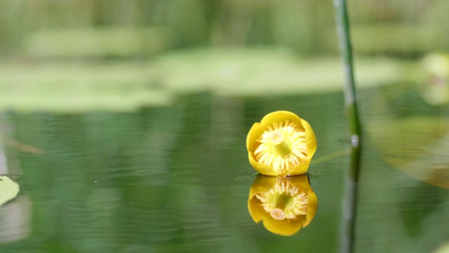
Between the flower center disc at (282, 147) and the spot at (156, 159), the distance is 10 cm.
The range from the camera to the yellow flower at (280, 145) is 65 cm.
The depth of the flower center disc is 65 cm.
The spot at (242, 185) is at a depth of 64 cm.
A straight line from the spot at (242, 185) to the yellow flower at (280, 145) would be 3 cm long.
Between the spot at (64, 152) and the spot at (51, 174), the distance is 6 cm.
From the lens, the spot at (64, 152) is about 74 cm away.
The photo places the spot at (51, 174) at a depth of 67 cm.
